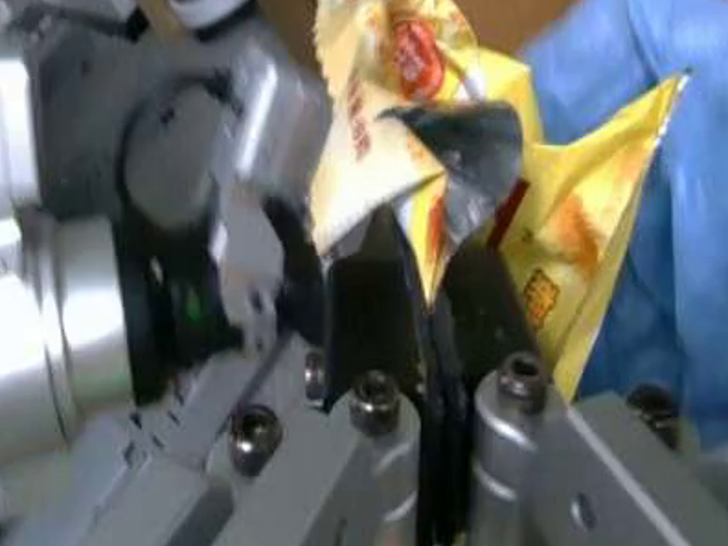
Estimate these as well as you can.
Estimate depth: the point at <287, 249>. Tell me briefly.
Estimated at 0.8 ft.

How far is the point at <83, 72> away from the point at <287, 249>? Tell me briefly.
Estimated: 5.9 ft.

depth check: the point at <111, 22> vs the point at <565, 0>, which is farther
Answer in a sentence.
I'd go with the point at <111, 22>.

